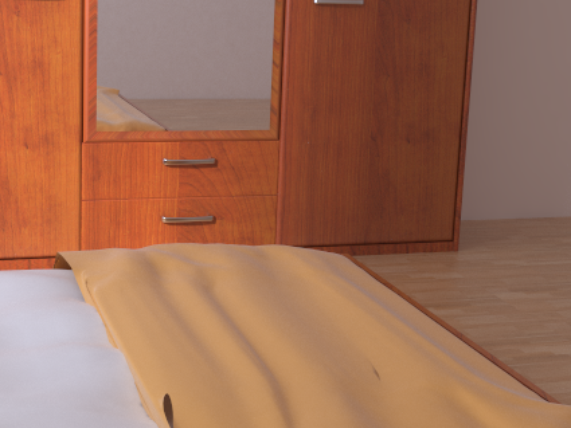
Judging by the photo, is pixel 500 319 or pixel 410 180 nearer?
pixel 500 319

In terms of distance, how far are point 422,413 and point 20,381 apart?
2.34ft

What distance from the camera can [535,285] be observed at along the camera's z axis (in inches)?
159

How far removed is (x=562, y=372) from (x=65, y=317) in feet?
4.69

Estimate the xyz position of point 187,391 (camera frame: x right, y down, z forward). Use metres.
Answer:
(-0.17, 0.30, 2.03)

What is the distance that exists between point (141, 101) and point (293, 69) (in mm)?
537

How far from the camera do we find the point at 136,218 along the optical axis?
4012mm

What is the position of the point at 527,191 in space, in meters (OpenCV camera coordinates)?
(1.01, -0.10, 5.00)

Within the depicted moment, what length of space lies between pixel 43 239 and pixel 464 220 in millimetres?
1837

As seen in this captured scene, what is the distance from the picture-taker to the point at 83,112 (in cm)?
388

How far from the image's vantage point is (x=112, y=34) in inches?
151

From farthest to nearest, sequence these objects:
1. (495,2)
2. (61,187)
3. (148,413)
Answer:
(495,2) → (61,187) → (148,413)

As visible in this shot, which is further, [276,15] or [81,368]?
[276,15]

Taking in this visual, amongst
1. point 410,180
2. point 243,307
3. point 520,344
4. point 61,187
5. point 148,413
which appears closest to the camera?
point 148,413

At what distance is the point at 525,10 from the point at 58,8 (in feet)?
6.54

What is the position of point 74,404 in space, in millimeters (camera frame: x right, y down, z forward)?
(-358, 324, 2021)

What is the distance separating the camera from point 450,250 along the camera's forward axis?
14.5ft

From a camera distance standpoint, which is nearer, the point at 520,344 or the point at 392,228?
the point at 520,344

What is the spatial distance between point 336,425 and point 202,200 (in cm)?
223

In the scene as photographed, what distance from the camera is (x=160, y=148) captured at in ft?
13.1

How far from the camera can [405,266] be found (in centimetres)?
419

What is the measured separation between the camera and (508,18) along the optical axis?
4.79m

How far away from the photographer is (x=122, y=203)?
3.99 meters
